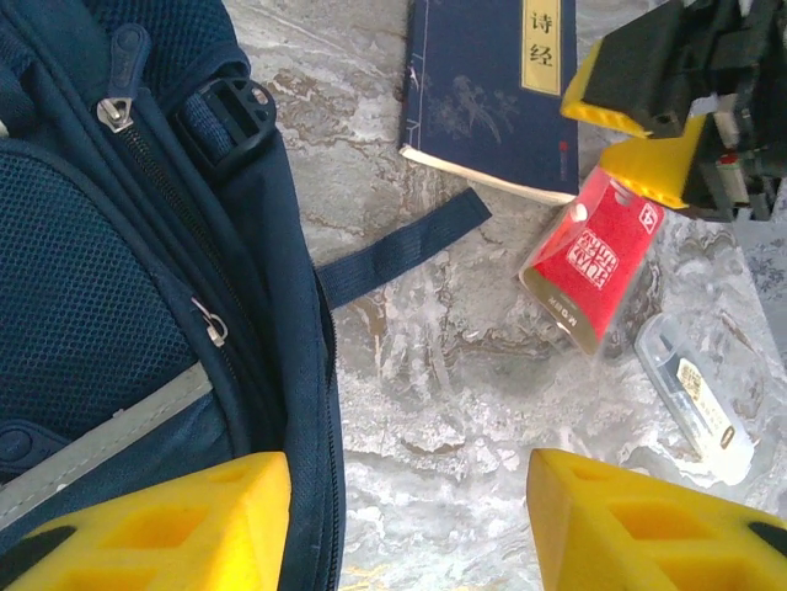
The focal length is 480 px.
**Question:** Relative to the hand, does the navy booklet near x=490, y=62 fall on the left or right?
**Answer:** right

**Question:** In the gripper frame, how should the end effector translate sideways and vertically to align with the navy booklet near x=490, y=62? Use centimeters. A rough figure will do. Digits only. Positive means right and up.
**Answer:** 6, 7

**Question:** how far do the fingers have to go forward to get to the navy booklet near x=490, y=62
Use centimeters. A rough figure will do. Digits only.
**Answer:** 30

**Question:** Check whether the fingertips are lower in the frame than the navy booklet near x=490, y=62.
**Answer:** yes

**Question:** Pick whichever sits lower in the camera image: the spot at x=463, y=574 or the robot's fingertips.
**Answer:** the spot at x=463, y=574

